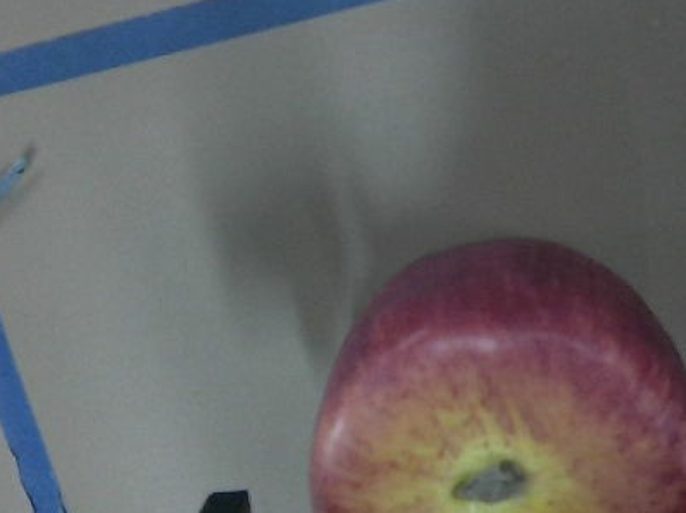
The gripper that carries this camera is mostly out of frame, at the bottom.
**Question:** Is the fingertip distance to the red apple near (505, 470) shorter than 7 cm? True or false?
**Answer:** true

